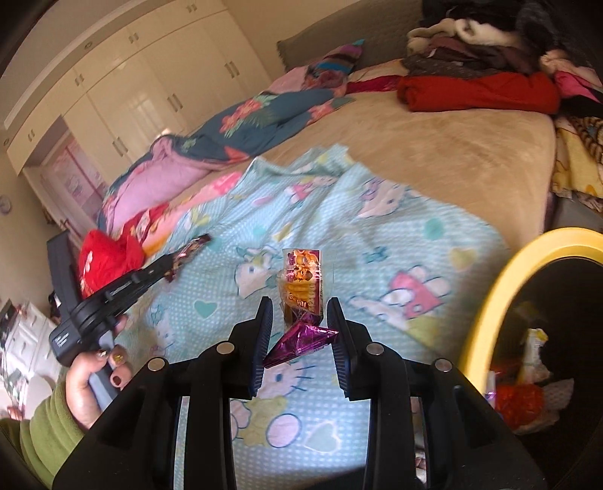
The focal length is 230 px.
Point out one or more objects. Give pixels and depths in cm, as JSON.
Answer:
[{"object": "purple-and-orange snack wrapper", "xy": [302, 298], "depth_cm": 12.4}, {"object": "yellow-rimmed bin", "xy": [486, 302], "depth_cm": 11.9}]

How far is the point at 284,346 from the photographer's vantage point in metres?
0.095

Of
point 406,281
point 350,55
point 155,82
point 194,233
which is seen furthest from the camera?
point 155,82

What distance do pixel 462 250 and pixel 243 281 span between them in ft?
0.877

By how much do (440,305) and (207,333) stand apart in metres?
0.262

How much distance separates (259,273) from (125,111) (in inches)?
111.31

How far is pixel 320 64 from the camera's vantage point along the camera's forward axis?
1178mm

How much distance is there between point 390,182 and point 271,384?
0.890 feet

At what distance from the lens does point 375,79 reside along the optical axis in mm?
900

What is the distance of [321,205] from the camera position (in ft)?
1.013

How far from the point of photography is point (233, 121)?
858 mm

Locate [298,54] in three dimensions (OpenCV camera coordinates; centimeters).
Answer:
(-1.5, -169.7, 150.3)

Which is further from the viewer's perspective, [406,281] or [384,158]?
[384,158]

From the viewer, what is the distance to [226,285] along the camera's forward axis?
1.033ft

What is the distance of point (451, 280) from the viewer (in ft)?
0.568

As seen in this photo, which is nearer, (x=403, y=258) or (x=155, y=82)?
(x=403, y=258)

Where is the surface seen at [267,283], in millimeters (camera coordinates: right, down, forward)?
(-41, 45, 286)

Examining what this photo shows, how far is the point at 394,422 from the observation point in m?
0.044
